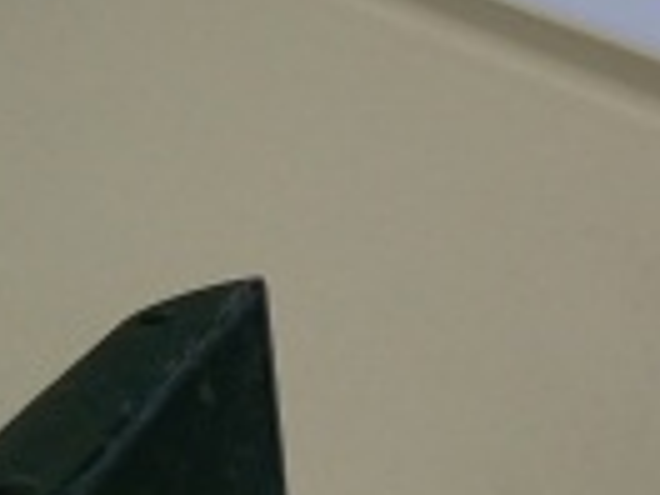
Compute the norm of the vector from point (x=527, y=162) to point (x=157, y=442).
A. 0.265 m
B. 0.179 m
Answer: B
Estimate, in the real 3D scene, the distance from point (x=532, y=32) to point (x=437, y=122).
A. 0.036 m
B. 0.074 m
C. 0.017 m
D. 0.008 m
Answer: A
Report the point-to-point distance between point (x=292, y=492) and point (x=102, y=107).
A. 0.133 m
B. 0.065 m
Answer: A
